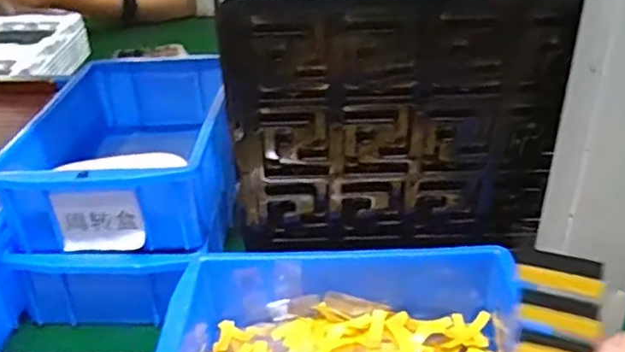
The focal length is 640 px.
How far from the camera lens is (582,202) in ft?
0.98

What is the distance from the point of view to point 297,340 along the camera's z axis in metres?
0.39

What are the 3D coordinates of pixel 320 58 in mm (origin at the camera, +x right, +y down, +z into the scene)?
(4, -60, 322)

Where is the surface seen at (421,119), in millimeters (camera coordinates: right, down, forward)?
(59, -31, 348)

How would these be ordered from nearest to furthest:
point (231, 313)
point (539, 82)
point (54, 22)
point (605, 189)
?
point (605, 189) → point (539, 82) → point (231, 313) → point (54, 22)

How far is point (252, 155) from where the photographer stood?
0.36m

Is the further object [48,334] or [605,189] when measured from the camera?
[48,334]

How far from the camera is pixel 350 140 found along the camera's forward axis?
358 millimetres

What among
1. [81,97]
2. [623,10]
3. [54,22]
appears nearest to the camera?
[623,10]

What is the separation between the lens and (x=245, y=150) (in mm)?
362

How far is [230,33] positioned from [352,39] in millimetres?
60

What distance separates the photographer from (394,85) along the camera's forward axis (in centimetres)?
33.3

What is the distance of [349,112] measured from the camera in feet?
1.13

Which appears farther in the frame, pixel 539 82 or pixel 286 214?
pixel 286 214

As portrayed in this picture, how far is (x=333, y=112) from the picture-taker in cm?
34.3

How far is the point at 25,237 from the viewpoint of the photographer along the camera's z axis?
1.336ft

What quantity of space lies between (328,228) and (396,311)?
69 millimetres

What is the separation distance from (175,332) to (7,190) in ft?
0.45

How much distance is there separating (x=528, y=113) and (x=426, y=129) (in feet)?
0.19

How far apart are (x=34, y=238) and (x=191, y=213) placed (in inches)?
4.12

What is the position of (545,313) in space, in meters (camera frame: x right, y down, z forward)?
(0.087, 0.052, 0.240)

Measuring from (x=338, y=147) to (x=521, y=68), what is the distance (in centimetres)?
10.7

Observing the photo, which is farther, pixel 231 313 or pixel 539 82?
pixel 231 313
